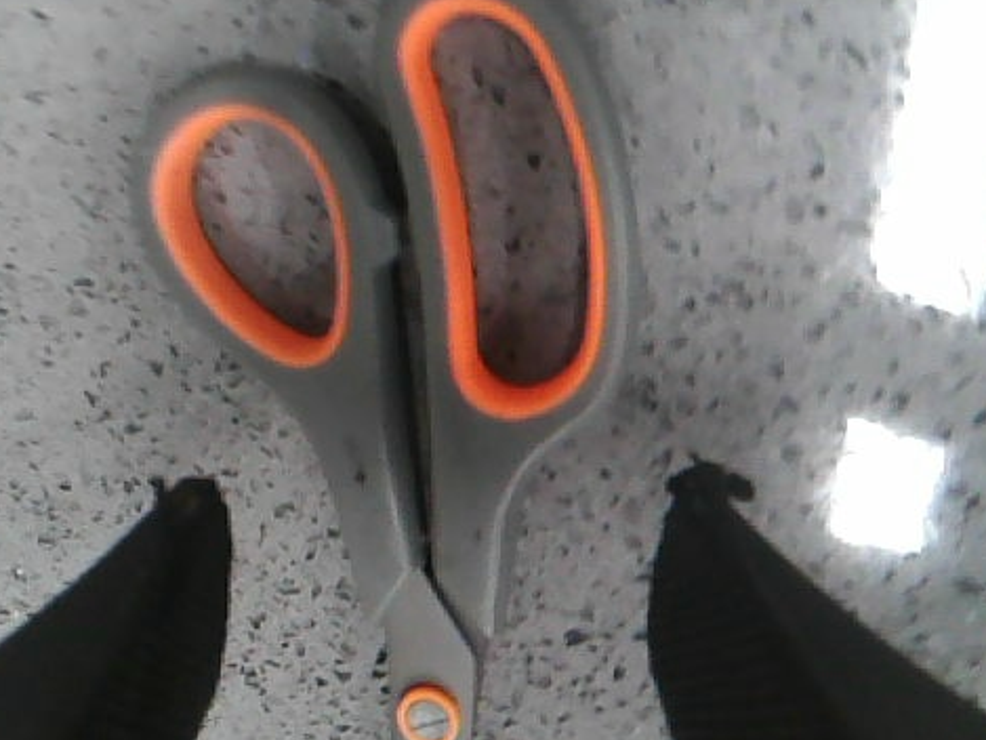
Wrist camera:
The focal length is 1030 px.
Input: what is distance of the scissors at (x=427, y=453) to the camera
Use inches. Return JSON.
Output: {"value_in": 6.7}
